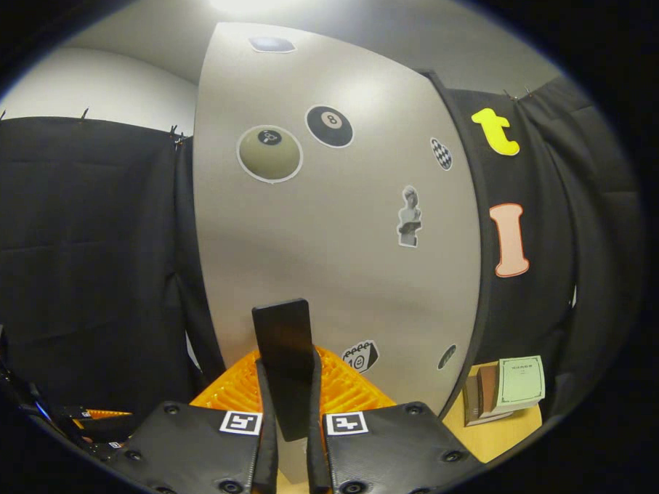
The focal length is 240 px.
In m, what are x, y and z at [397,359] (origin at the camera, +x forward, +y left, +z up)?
(0.228, -0.083, -0.142)

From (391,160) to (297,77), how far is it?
0.13m

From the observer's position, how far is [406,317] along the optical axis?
22.9 cm

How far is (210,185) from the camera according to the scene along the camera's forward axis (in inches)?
5.06

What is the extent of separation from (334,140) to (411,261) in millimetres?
151

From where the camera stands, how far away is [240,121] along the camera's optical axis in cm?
13.8

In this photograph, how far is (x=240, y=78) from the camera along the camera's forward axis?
0.443 feet

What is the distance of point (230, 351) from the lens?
12.8 cm

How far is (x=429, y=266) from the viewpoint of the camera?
24.8 cm

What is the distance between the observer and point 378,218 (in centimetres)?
20.5

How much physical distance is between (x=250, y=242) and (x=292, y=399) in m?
0.12

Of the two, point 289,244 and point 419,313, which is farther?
point 419,313

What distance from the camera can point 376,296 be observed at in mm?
202

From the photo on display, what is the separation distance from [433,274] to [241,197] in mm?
224

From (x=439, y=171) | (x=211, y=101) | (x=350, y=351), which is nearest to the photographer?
(x=211, y=101)

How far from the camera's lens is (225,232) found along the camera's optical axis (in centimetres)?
13.4

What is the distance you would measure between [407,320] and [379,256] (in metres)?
0.10

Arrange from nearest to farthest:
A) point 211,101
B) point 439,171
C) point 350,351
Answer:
point 211,101 → point 350,351 → point 439,171

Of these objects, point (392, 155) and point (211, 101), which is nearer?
point (211, 101)

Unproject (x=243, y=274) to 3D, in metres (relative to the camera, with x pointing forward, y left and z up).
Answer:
(0.139, 0.054, -0.020)

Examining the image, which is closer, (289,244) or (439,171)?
(289,244)

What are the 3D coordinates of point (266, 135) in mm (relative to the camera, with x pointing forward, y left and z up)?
(149, 44, 95)

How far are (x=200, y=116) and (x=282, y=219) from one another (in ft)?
0.35
